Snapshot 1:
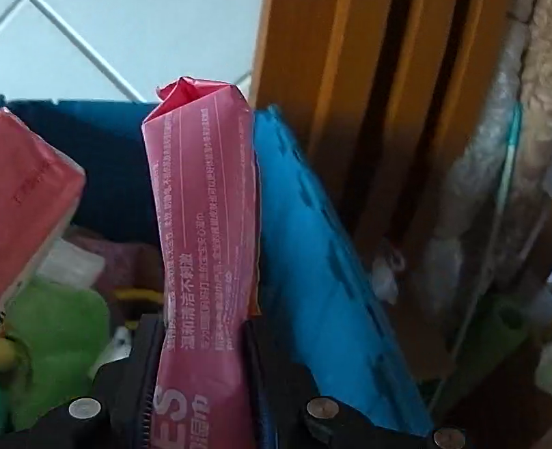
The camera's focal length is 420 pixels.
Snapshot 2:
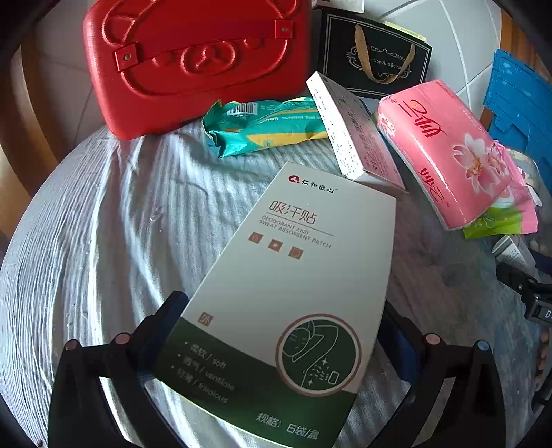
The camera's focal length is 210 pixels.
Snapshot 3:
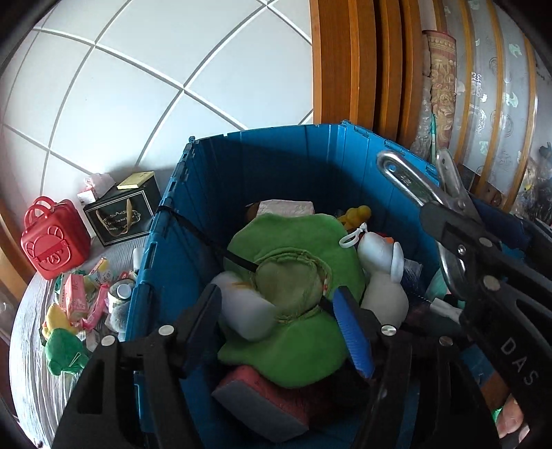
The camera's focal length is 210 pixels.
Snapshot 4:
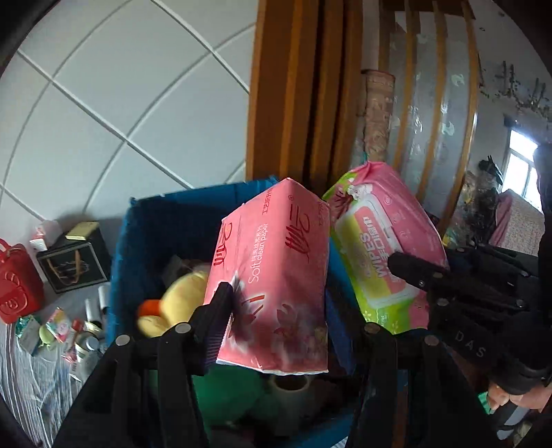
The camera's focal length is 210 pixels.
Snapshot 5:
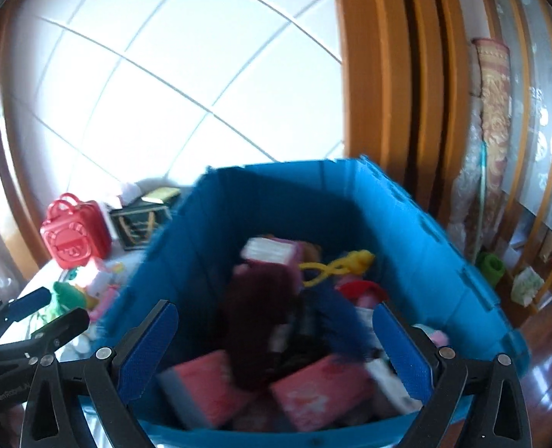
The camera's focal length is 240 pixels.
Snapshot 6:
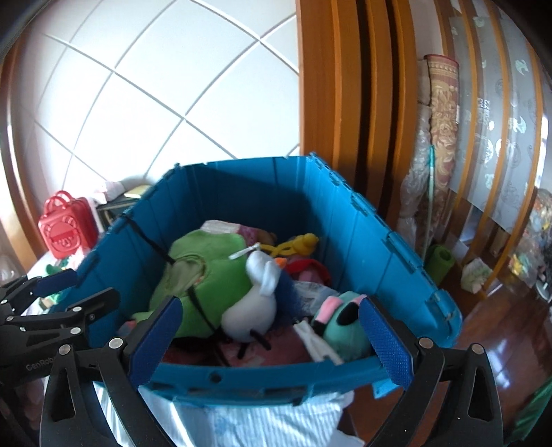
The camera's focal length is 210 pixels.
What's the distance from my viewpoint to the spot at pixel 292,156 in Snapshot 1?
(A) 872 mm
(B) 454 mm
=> (B)
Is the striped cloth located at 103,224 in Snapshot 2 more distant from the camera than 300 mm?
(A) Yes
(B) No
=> (B)
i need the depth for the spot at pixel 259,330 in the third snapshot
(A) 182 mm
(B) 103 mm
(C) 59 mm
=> (A)
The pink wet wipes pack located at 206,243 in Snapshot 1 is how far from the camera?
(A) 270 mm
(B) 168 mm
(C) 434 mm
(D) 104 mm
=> (D)
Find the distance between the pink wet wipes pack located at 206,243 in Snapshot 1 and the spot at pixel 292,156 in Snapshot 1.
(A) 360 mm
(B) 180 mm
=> (A)
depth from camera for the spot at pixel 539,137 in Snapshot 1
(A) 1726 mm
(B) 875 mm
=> (B)
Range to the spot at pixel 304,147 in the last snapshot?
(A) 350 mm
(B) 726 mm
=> (B)
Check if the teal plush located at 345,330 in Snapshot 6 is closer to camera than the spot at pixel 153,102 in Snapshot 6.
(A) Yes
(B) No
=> (A)
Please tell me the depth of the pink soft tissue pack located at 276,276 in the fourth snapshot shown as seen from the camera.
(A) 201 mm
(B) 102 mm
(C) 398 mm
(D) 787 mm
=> (B)
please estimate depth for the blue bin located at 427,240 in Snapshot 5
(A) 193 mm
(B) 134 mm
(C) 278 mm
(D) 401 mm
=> (C)
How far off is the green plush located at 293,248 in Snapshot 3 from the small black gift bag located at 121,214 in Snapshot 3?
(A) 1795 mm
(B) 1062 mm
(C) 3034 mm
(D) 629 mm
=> (D)
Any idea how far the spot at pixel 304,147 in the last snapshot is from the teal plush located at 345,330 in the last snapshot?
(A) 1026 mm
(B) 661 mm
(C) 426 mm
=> (B)
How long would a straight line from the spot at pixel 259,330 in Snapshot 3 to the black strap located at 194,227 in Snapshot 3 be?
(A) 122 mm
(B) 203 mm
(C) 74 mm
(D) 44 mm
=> (A)
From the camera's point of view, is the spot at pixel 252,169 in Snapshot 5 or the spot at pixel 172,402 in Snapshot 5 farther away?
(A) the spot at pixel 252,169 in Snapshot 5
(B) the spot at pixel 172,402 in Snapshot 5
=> (A)
